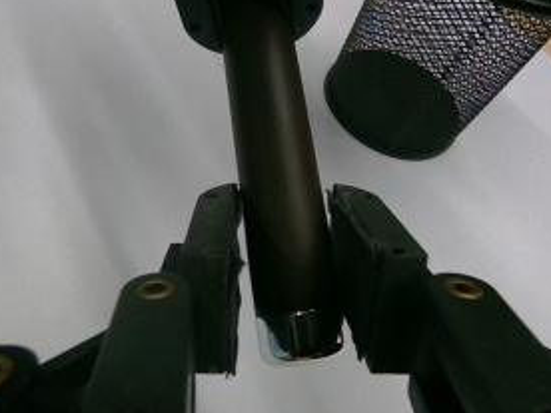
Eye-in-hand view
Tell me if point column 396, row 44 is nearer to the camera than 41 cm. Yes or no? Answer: Yes
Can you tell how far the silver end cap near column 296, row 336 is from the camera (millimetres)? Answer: The camera is 86 mm from the silver end cap near column 296, row 336.
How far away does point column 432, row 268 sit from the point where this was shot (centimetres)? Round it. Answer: That's 21 cm.
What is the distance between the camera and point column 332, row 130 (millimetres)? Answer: It's roughly 236 mm from the lens.
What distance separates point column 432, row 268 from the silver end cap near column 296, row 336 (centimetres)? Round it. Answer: It comes to 14 cm.
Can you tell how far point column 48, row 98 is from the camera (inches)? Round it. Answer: Its depth is about 8 in.
